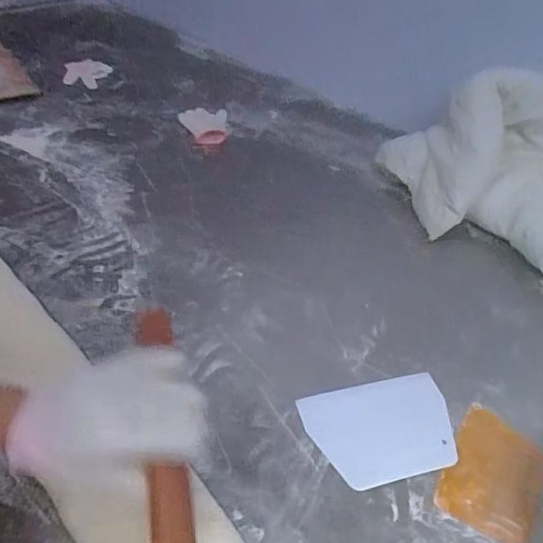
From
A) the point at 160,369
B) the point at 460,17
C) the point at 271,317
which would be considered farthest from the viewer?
the point at 460,17

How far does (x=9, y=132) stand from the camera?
1.083 meters

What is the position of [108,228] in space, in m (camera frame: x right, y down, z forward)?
(-0.290, -0.077, 0.837)

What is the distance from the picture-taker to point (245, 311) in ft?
2.386

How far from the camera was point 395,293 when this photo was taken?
0.784 metres

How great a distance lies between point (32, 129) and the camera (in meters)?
1.086

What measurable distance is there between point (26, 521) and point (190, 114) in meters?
0.932

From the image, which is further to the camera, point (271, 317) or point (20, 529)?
point (271, 317)

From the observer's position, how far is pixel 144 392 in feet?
2.024

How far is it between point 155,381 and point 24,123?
80.1 cm

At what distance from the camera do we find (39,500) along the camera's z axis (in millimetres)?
502

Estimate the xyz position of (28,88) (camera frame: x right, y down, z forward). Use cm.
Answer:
(-60.4, -45.5, 116.3)

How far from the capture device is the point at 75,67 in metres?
1.332

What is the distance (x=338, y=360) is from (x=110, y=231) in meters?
0.456

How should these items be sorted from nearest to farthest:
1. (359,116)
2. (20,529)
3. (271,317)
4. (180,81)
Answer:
(20,529) → (271,317) → (359,116) → (180,81)

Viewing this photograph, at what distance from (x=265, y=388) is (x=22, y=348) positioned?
0.336 metres

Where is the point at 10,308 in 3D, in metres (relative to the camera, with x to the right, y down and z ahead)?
(-0.382, 0.055, 0.696)

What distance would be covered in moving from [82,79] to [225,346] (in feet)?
3.296

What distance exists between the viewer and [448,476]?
55.8 cm

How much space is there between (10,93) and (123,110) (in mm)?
267

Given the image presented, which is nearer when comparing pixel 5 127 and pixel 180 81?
pixel 5 127

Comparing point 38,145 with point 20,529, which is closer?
point 20,529

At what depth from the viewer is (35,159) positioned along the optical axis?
98.3cm
